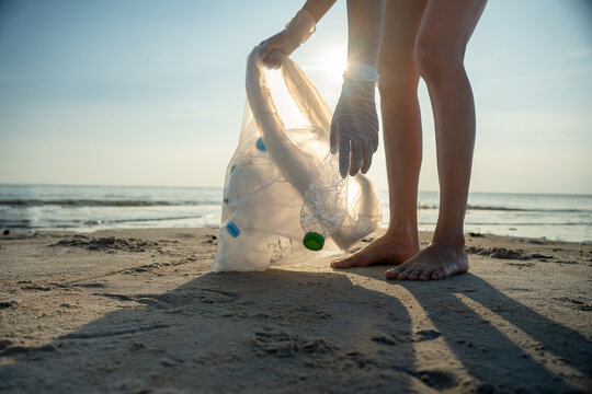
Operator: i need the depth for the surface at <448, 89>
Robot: 4.1 ft.
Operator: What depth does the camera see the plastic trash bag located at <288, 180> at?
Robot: 4.2 ft.
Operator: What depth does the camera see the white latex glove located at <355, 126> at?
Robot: 3.8 ft.
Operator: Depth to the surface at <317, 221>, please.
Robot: 4.0 ft.
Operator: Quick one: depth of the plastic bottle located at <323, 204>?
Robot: 4.0 ft.
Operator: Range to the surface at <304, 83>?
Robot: 4.7 ft.
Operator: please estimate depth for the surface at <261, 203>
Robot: 4.2 ft.
